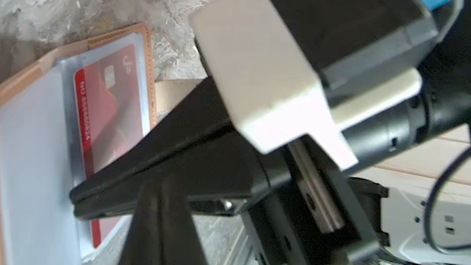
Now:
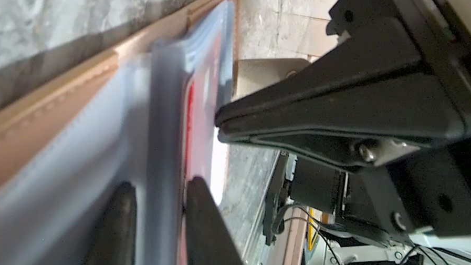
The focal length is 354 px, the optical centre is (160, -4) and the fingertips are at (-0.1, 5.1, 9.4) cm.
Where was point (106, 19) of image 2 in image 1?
[14, 46]
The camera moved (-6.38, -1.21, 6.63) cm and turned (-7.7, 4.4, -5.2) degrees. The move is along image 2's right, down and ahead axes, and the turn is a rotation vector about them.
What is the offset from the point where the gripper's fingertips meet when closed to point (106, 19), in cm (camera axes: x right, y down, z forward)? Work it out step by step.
Match in image 1: (14, 46)
Lens distortion: small
Without the rotation = (14, 46) rotated by (7.7, -4.4, 5.2) degrees = (-20, -16)
Disparity in x = -20 - 106 = -126 px
Pixels from centre = -20 - 160 = -180 px
Depth = (focal length × move right - pixels from centre × move ahead) / disparity = (354 × (-6.38) - (-180) × 6.63) / (-126) = (-2258.52 - (-1193.4)) / (-126) = -1065.12 / (-126) = 8.5 cm
Right of the camera = (x - centre x) × depth / focal length = (106 - 160) × 8.5 / 354 = -1.3 cm
Down from the camera = (y - centre y) × depth / focal length = (19 - (-4)) × 8.5 / 354 = 0.6 cm
From the fingertips = (right, down, depth) - fingertips = (-1.3, 0.6, 8.5) - (-0.1, 5.1, 9.4) = (-1.2, -4.5, -0.9) cm
Between the fingers? no
